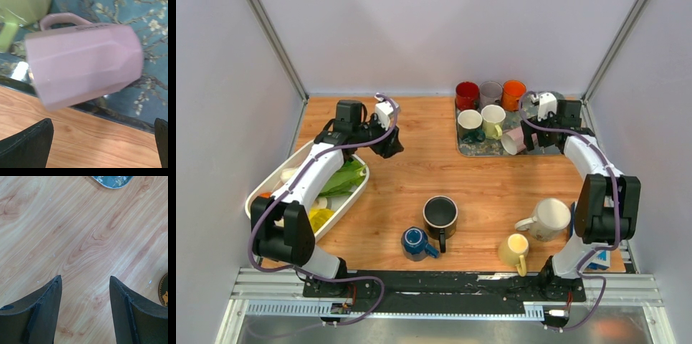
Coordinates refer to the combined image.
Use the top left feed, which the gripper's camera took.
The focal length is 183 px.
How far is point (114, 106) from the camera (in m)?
0.255
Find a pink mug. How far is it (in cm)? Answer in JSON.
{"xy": [83, 63], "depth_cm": 16.9}
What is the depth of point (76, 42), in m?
0.168
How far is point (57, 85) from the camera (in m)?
0.168
